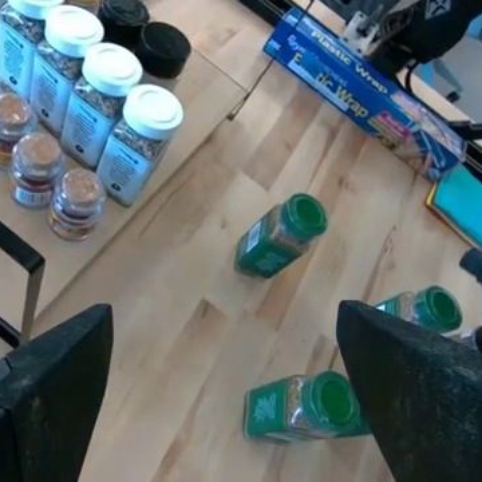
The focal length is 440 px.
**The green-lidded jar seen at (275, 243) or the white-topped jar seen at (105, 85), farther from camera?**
The green-lidded jar

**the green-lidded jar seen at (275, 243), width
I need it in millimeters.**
52 mm

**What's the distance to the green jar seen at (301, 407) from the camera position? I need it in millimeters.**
326 mm

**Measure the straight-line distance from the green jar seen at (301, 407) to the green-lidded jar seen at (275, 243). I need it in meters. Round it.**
0.15 m

